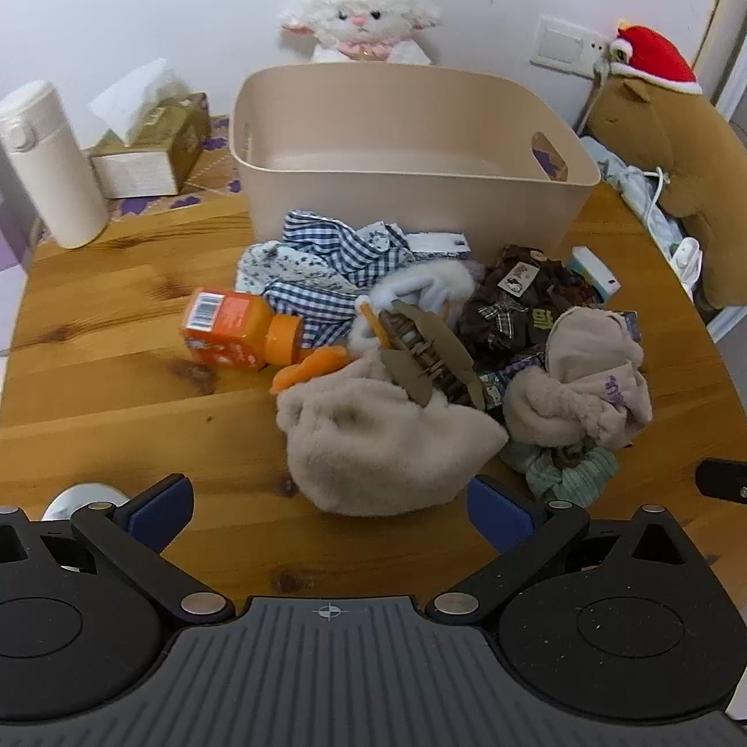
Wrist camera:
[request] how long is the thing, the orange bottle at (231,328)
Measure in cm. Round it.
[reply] Somewhere around 8cm.
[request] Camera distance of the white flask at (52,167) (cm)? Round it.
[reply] Somewhere near 28cm.
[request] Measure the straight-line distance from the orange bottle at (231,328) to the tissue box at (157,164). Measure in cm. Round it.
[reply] Roughly 23cm in a straight line.
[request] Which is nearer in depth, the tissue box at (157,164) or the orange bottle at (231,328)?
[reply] The orange bottle is nearer.
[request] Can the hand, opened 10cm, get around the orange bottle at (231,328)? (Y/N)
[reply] Y
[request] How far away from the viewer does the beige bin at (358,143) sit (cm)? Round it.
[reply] I'd estimate 42cm.
